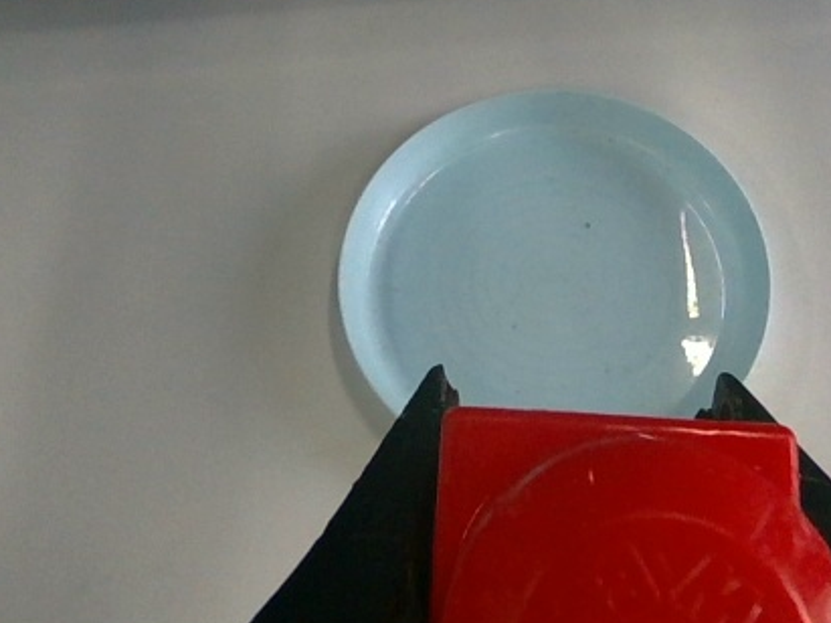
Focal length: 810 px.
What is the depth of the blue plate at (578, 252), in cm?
35.3
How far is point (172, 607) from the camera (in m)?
0.295
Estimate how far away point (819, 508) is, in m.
0.069
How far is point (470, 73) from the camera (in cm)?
42.6
